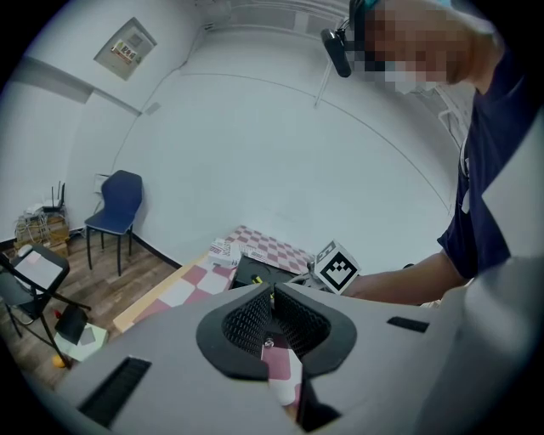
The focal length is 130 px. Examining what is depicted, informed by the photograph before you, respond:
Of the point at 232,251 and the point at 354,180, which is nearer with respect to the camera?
the point at 232,251

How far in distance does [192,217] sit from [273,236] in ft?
2.547

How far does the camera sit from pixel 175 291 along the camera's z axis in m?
0.253

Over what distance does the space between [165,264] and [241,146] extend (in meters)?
1.429

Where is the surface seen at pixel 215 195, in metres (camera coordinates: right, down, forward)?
(-0.492, -0.195, 1.060)

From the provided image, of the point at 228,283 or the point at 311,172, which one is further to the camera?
the point at 311,172

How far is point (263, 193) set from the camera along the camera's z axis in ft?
3.458

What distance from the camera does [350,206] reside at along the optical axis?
1.064 meters

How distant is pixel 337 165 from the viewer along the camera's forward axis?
1.009 meters

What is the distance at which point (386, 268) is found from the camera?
3.866 feet

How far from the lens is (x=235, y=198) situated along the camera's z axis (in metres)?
1.063

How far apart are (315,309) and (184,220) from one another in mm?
1352

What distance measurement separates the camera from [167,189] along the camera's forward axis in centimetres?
105.5

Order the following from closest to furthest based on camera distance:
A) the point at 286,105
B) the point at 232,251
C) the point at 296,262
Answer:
the point at 232,251 < the point at 296,262 < the point at 286,105

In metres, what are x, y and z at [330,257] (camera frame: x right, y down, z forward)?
(0.101, 0.069, 0.205)

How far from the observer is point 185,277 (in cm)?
31.6

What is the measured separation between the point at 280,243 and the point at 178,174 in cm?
113.6

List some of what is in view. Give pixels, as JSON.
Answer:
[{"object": "box", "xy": [252, 273]}]
